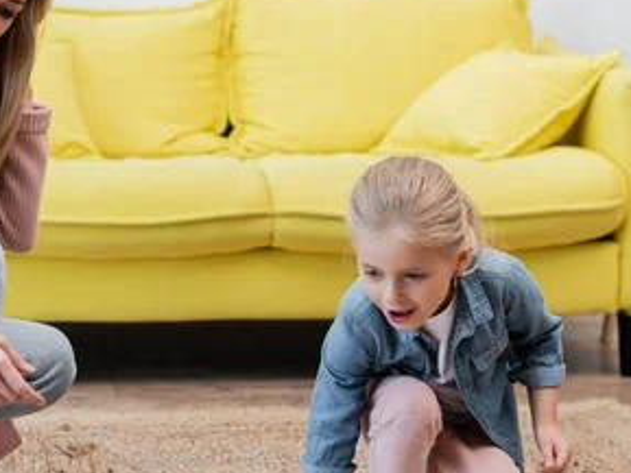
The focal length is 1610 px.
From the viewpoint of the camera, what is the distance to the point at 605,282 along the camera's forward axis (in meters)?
3.18

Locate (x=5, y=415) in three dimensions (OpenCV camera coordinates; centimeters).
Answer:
(-38, 22, 198)

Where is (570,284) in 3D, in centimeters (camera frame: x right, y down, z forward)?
(49, 9, 316)

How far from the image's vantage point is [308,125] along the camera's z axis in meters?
3.56

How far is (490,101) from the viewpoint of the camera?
10.8 ft

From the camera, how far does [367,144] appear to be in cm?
359

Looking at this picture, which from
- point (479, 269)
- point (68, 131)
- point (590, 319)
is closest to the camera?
point (479, 269)

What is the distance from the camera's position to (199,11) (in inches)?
143

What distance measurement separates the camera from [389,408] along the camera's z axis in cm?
186

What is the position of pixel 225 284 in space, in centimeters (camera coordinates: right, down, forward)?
(-17, 9, 308)

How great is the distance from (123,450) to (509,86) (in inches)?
46.9

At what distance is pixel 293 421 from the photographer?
2791 millimetres

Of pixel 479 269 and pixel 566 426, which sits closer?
pixel 479 269

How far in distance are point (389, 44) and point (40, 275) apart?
40.0 inches

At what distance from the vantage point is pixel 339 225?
301 centimetres

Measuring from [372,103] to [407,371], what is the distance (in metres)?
1.72

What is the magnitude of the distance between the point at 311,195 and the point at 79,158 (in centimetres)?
56

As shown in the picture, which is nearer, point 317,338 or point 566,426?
point 566,426

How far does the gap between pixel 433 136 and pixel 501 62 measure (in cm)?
23

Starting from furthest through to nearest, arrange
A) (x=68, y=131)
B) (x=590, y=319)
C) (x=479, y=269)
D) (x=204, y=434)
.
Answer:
(x=590, y=319) > (x=68, y=131) > (x=204, y=434) > (x=479, y=269)

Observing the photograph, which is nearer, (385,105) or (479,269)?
(479,269)

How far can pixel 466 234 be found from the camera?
1766mm

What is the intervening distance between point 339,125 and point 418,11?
32 cm
